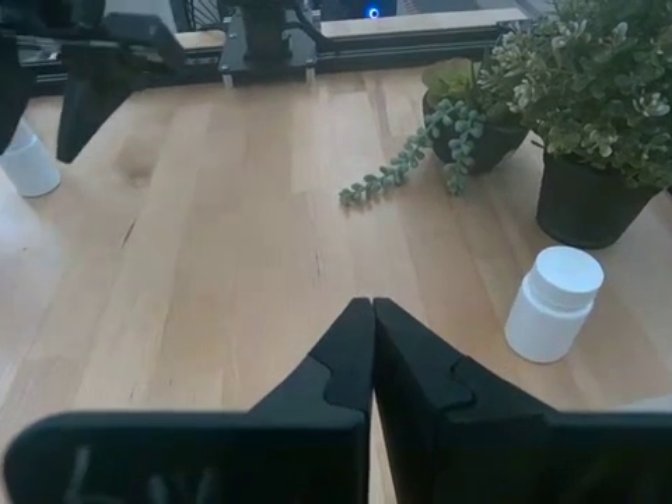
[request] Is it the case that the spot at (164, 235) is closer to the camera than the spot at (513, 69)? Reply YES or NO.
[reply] NO
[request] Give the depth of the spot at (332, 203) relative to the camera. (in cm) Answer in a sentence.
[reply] The camera is 41.3 cm from the spot at (332, 203).
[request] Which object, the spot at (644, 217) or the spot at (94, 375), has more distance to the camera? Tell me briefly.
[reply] The spot at (644, 217), I'd say.
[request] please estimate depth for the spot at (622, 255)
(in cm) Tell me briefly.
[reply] 35.5 cm.
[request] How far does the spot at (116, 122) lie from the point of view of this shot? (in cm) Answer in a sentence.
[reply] Its depth is about 53.5 cm.
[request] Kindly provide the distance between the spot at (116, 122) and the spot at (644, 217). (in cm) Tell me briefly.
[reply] ~55.6 cm
